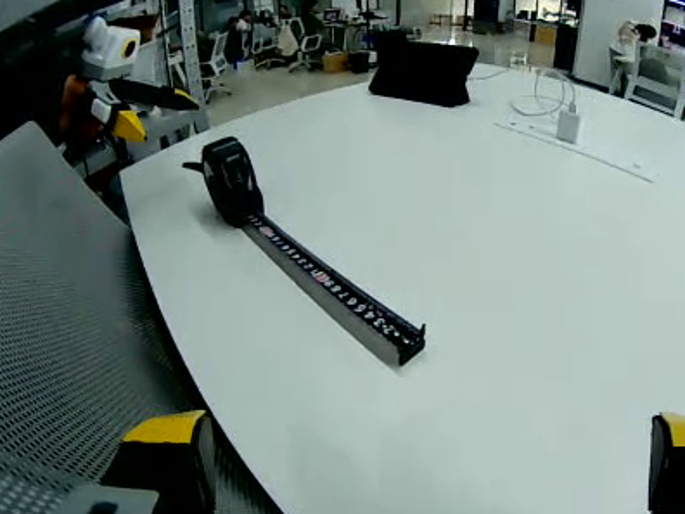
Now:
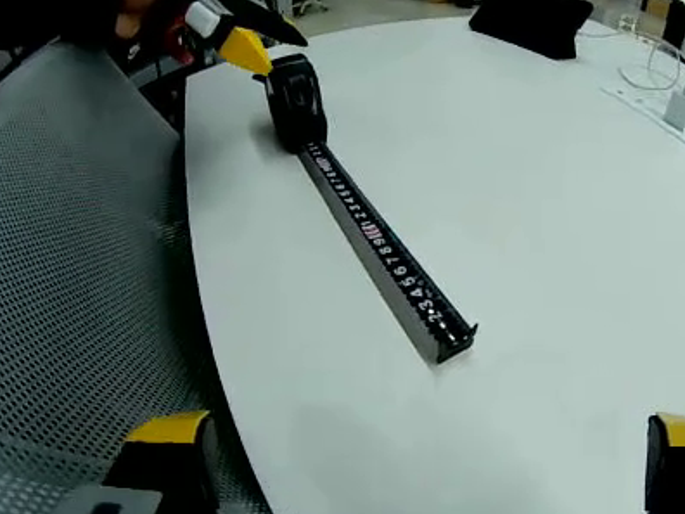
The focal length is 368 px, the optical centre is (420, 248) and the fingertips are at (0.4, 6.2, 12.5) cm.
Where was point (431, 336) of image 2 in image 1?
[390, 344]
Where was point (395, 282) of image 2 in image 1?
[350, 311]
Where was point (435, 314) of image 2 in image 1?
[388, 327]
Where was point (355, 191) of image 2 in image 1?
[299, 248]
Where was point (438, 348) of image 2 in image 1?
[398, 352]
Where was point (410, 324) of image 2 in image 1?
[369, 340]
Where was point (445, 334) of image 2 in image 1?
[400, 340]
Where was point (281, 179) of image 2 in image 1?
[230, 249]
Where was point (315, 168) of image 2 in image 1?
[260, 236]
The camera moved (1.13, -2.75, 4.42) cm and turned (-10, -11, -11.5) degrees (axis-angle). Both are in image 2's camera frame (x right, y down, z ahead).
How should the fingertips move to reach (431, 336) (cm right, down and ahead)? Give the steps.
In image 1: (390, 344)
Lens distortion: small
Without the rotation = (390, 344) rotated by (10, 11, 11.5) degrees = (449, 277)
Shift in y = 277 - 336 = -59 px
Pixels from centre = 277 - 248 = 29 px
Depth = (focal length * move down - pixels from centre * move ahead) / shift = (368 * (-2.75) - 29 * 4.42) / (-59) = (-1012 - 128.18) / (-59) = -1140.18 / (-59) = 19.3 cm
Right of the camera = (x - centre x) * depth / focal length = (431 - 420) * 19.3 / 368 = 0.6 cm
Down from the camera = (y - centre y) * depth / focal length = (336 - 248) * 19.3 / 368 = 4.6 cm
Offset = (right, down, depth) - fingertips = (0.6, 4.6, 19.3) - (0.4, 6.2, 12.5) = (0.2, -1.6, 6.8) cm
Would the fingertips close on that exact spot? no
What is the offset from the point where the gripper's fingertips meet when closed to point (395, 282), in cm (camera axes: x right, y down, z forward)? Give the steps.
In image 1: (350, 311)
Lens distortion: small
Without the rotation = (350, 311) rotated by (10, 11, 11.5) degrees = (417, 238)
Shift in y = 238 - 282 = -44 px
Pixels from centre = 238 - 248 = -10 px
Depth = (focal length * move down - pixels from centre * move ahead) / shift = (368 * (-2.75) - (-10) * 4.42) / (-44) = (-1012 - (-44.2)) / (-44) = -967.8 / (-44) = 22.0 cm
Right of the camera = (x - centre x) * depth / focal length = (395 - 420) * 22.0 / 368 = -1.5 cm
Down from the camera = (y - centre y) * depth / focal length = (282 - 248) * 22.0 / 368 = 2.0 cm
Offset = (right, down, depth) - fingertips = (-1.5, 2.0, 22.0) - (0.4, 6.2, 12.5) = (-1.9, -4.2, 9.5) cm
Would the fingertips close on that exact spot? no
